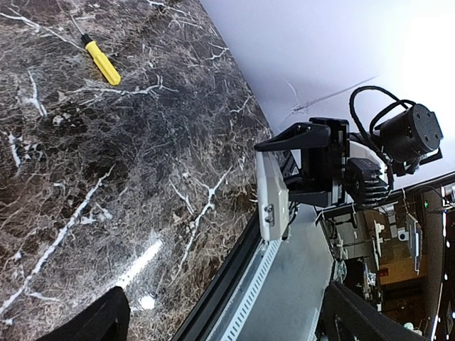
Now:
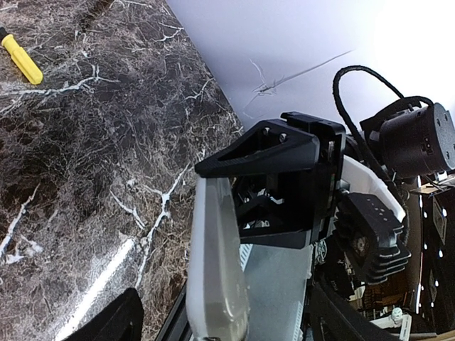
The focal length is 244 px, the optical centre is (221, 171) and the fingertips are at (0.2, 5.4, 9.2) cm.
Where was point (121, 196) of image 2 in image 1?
[177, 185]
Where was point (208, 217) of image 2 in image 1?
[266, 169]
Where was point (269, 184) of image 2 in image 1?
[303, 168]
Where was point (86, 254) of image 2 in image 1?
[146, 227]
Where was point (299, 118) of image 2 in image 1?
[319, 119]
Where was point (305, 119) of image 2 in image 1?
[323, 119]
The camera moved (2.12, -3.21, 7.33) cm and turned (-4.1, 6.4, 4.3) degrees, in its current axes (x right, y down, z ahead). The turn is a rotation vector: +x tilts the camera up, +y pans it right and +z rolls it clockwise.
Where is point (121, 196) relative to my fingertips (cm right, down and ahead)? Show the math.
Match in image 1: (177, 185)
Lens distortion: too large to triangulate
Estimated depth: about 30.9 cm
Right of the camera: about -13.5 cm
Down from the camera: about 3.3 cm
From the fingertips = (right, down, depth) - fingertips = (-13.5, 3.3, 30.9) - (0.2, 5.4, 9.2) = (-13.7, -2.1, 21.7) cm
Between the fingers? no
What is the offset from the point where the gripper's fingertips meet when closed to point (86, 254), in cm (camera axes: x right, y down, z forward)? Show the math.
Match in image 1: (146, 227)
Lens distortion: too large to triangulate
Estimated depth: about 23.9 cm
Right of the camera: about -15.5 cm
Down from the camera: about 9.5 cm
From the fingertips = (right, down, depth) - fingertips = (-15.5, 9.5, 23.9) - (0.2, 5.4, 9.2) = (-15.7, 4.1, 14.7) cm
Between the fingers? no
